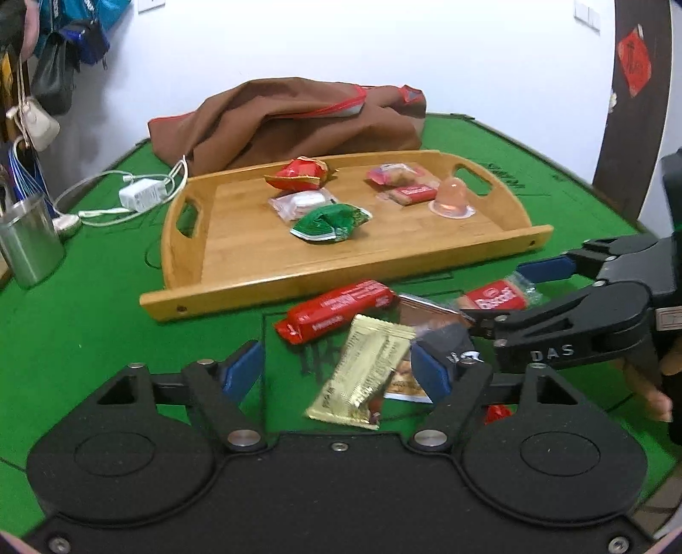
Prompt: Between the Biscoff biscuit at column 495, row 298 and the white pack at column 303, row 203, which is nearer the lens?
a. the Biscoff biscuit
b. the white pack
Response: a. the Biscoff biscuit

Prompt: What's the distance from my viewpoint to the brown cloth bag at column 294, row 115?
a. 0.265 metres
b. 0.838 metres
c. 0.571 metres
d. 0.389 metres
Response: d. 0.389 metres

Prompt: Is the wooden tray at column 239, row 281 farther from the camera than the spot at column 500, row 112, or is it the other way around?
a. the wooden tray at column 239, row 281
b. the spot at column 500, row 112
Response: b. the spot at column 500, row 112

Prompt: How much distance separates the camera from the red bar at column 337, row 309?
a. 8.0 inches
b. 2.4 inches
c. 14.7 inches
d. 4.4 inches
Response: a. 8.0 inches

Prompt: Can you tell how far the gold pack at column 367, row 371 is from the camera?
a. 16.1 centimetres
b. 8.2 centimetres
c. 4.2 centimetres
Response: a. 16.1 centimetres

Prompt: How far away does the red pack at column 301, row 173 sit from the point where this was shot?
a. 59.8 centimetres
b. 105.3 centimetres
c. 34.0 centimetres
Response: c. 34.0 centimetres

